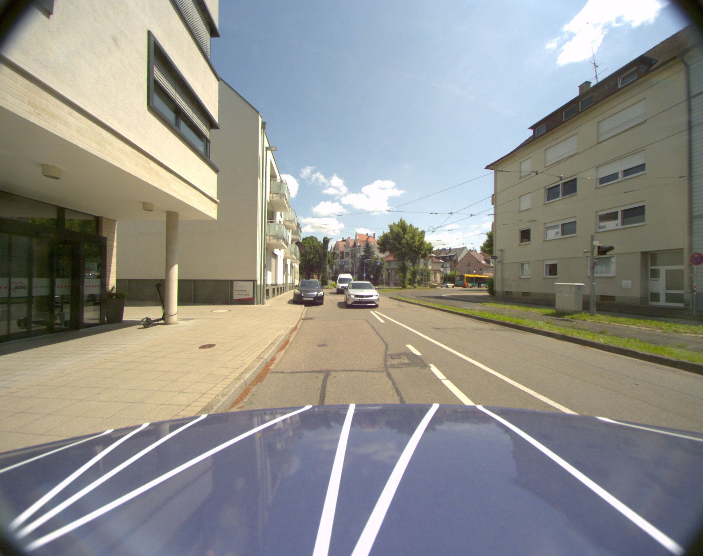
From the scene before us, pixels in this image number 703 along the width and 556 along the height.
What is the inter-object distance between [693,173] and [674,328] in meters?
12.1

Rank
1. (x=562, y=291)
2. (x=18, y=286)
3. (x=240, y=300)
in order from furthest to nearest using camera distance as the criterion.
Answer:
(x=240, y=300)
(x=562, y=291)
(x=18, y=286)

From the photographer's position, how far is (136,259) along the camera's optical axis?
50.3ft

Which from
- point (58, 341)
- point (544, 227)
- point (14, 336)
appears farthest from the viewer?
point (544, 227)

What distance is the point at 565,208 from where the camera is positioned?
60.8 ft

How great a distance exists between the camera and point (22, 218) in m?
7.57

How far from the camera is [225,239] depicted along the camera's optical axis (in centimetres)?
1372

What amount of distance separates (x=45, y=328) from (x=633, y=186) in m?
27.6

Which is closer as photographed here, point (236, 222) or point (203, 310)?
point (203, 310)

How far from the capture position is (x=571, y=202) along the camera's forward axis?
59.5 ft

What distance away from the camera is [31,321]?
6423 mm

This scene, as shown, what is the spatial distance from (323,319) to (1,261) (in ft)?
26.9

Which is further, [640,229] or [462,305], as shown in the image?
[640,229]

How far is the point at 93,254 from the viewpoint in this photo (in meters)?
6.71

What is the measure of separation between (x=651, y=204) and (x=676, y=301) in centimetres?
552

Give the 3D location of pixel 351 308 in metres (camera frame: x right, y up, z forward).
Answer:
(-0.06, -1.35, 11.94)

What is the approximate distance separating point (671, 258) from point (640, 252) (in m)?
1.20

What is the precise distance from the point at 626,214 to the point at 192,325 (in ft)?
78.6

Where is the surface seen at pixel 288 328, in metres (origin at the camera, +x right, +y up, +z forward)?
(-2.24, -1.67, 8.63)

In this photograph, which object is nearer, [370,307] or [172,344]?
[172,344]

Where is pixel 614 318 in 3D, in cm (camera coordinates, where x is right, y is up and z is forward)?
(917, -132, 866)

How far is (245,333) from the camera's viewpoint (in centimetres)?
700

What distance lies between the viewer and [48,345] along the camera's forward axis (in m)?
5.43
